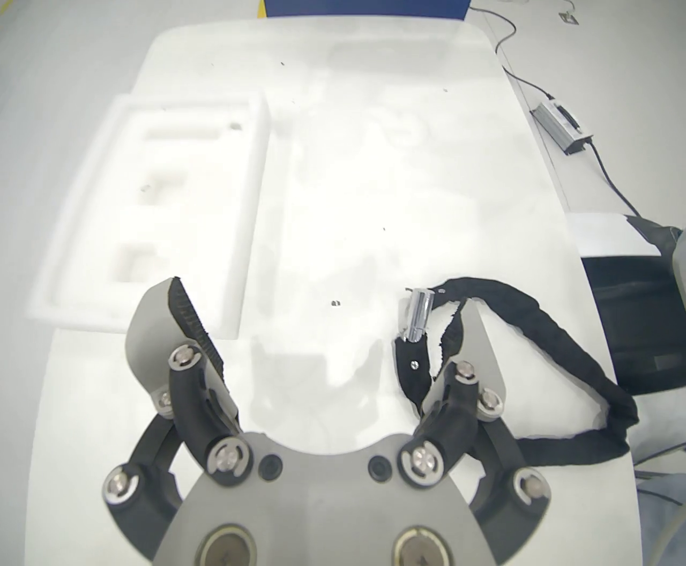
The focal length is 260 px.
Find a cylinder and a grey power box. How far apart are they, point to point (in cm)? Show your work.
Cylinder: at (418, 312), depth ≈ 23.8 cm
Grey power box: at (562, 128), depth ≈ 108.2 cm
Gap in the image plane ≈ 123.7 cm
Depth gap = 108.2 − 23.8 = 84.4 cm
Distance = √(gap in the image plane² + depth gap²) = √(123.7² + 84.4²) = 149.7 cm
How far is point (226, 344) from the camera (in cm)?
25.8
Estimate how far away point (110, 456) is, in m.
0.224
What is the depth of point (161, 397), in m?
0.081
